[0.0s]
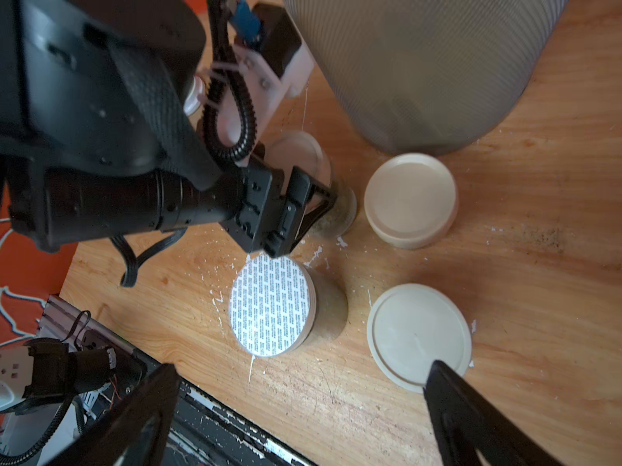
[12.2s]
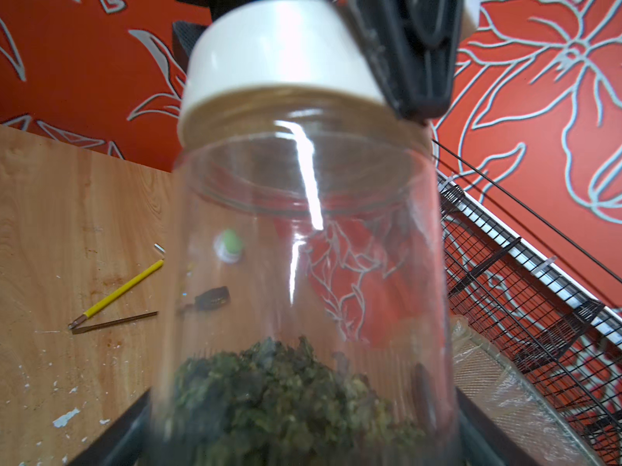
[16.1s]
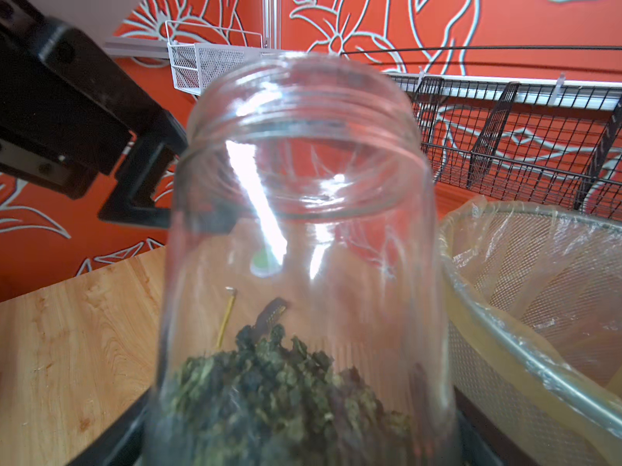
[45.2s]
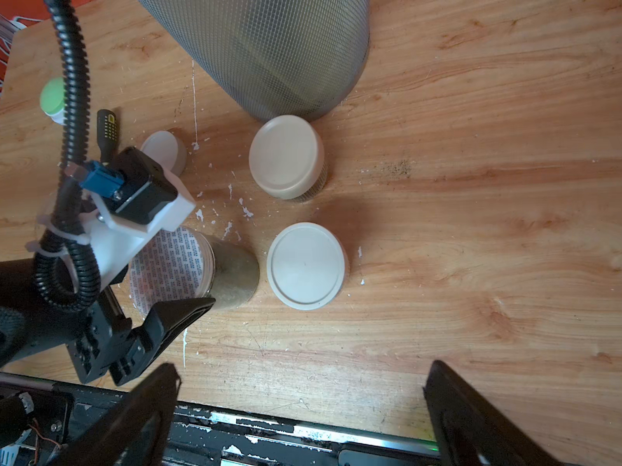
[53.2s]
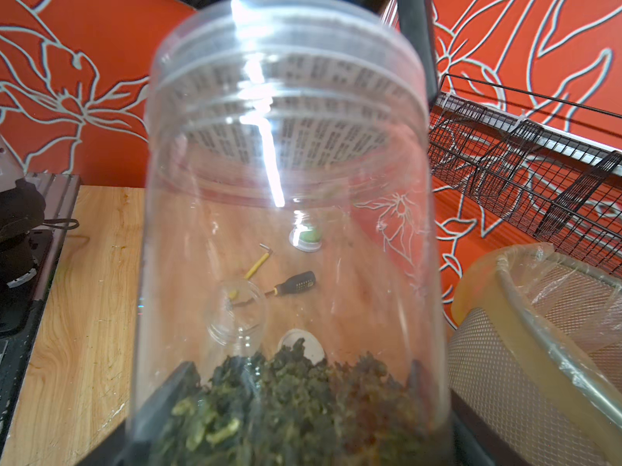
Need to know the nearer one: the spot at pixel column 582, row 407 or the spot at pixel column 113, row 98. Of the spot at pixel column 582, row 407 and the spot at pixel column 113, row 98, the shallower in depth is the spot at pixel column 582, row 407.
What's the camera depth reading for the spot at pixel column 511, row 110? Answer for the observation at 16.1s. From the lens, the spot at pixel column 511, row 110 is about 41.8 centimeters away.
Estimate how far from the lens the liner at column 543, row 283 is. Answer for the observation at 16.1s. The image puts the liner at column 543, row 283 at a depth of 31.3 centimeters.
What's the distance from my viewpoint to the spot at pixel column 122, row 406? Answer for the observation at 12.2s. The spot at pixel column 122, row 406 appears at a camera distance of 29.0 centimeters.
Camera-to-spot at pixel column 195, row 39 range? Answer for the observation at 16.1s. The distance from the camera to the spot at pixel column 195, row 39 comes out to 60.6 centimeters.
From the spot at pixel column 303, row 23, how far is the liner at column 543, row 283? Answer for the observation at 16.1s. distance from the spot at pixel column 303, row 23 to the liner at column 543, row 283 is roughly 70.7 centimeters
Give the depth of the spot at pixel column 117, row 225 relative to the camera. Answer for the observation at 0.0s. From where the picture was taken, the spot at pixel column 117, row 225 is about 13.6 centimeters away.
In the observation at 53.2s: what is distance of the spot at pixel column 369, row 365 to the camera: The range from the camera to the spot at pixel column 369, row 365 is 6.8 centimeters.
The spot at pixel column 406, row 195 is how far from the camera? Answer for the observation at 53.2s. The distance from the camera to the spot at pixel column 406, row 195 comes out to 10.4 centimeters.
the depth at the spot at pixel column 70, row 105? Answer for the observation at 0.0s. As far as I can tell, the spot at pixel column 70, row 105 is 9.0 centimeters from the camera.
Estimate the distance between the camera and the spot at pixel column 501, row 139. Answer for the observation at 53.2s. The spot at pixel column 501, row 139 appears at a camera distance of 52.7 centimeters.
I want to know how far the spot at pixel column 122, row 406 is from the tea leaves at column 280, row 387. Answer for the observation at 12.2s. The estimated distance from the tea leaves at column 280, row 387 to the spot at pixel column 122, row 406 is 34.0 centimeters.
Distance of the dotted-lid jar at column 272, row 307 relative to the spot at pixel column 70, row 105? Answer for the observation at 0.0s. The distance of the spot at pixel column 70, row 105 from the dotted-lid jar at column 272, row 307 is about 18.2 centimeters.
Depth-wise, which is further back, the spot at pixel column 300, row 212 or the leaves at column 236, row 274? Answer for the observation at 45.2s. Of the spot at pixel column 300, row 212 and the leaves at column 236, row 274, the one with the larger depth is the spot at pixel column 300, row 212.
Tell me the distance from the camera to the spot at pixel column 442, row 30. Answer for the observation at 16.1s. The distance between the lens and the spot at pixel column 442, row 30 is 45.0 centimeters.
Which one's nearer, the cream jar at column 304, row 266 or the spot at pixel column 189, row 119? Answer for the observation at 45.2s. Depth-wise, of the cream jar at column 304, row 266 and the spot at pixel column 189, row 119, the nearer is the cream jar at column 304, row 266.
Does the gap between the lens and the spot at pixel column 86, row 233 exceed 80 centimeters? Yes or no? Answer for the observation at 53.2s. no
